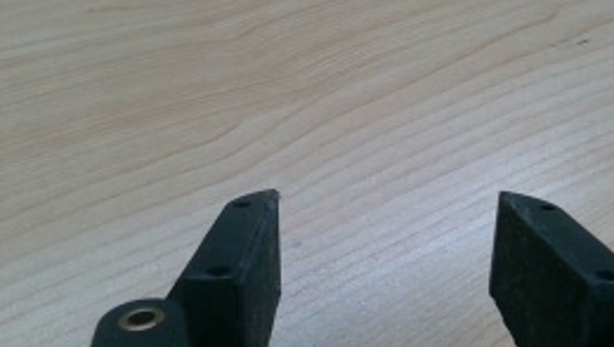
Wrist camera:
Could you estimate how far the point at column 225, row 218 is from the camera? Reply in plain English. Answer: Close to 9.2 cm.
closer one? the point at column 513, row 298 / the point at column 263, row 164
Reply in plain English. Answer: That's the point at column 513, row 298.
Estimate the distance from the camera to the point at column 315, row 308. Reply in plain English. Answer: 14.9 cm, roughly.
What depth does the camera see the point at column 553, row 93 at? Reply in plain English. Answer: 20.3 cm, roughly.
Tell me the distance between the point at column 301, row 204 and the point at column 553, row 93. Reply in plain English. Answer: approx 11.5 cm
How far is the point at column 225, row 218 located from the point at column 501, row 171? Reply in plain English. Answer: 12.2 cm
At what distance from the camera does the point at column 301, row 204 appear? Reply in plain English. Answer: Roughly 17.3 cm from the viewpoint.
